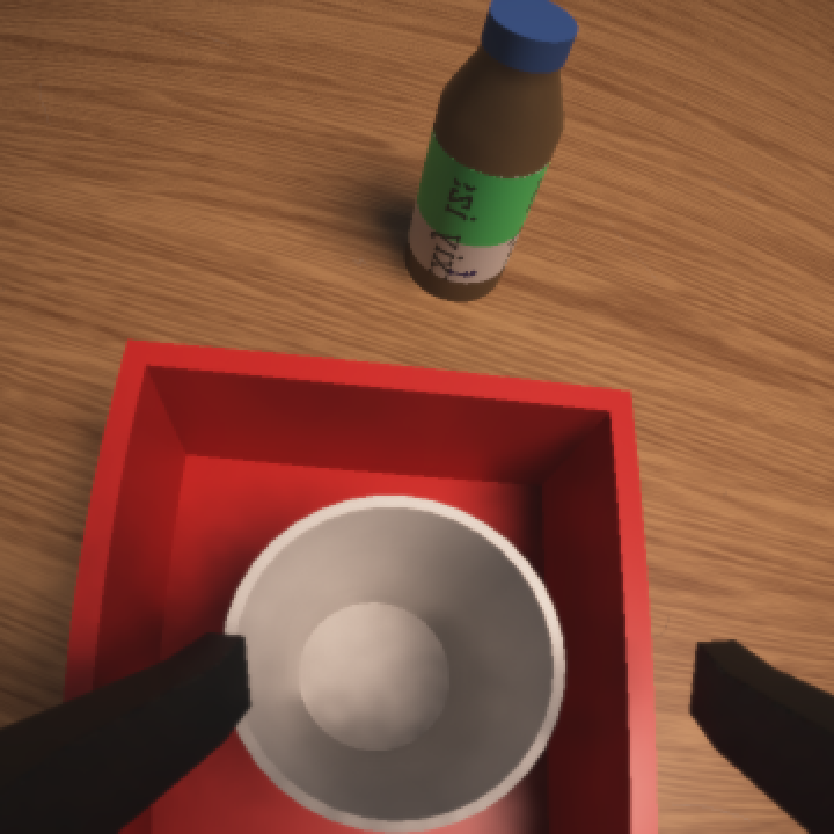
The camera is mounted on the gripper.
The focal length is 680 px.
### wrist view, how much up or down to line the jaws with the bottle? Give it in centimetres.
up by 14.9 centimeters

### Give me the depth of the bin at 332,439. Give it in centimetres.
22.9 centimeters

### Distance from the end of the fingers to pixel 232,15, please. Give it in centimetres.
42.1 centimeters

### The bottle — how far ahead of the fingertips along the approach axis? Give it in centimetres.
8.4 centimeters

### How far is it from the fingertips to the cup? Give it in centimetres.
9.5 centimeters

